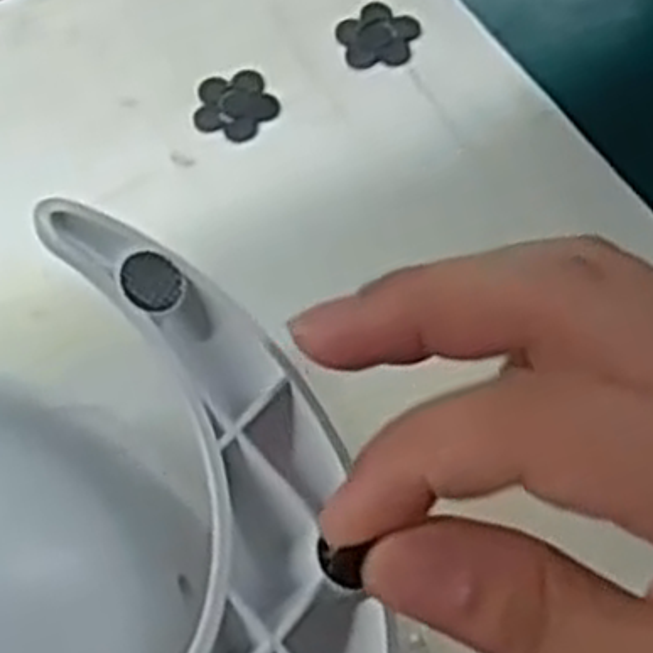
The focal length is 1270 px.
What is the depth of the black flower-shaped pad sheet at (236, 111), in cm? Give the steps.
Opposite edges: (195, 110), (281, 110)
Real span ≈ 2.7 cm
Apparent span = 281 - 195 = 86 px
Distance = focal length × real span / apparent span = 1270 × 2.7 / 86 = 39.9 cm
